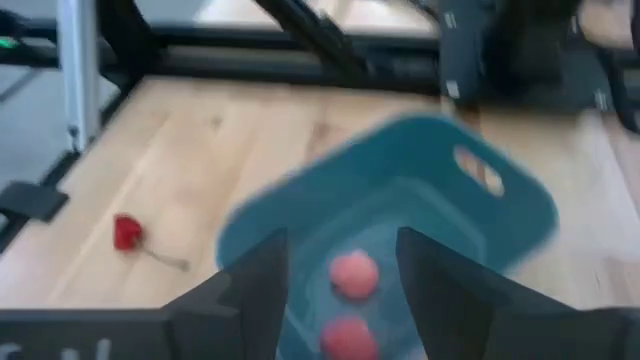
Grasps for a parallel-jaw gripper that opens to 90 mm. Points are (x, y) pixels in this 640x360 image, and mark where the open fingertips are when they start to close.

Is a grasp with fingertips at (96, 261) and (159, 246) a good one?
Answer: No

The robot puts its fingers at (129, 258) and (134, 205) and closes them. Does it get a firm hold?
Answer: No

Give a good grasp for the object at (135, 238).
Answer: [[104, 238], [159, 230]]

